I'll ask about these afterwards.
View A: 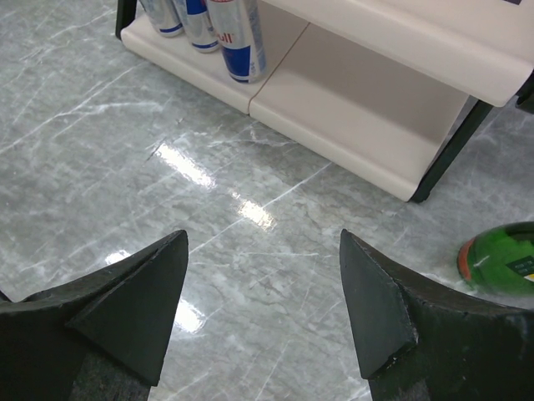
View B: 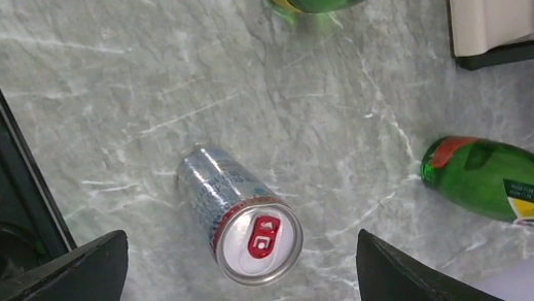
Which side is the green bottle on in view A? right
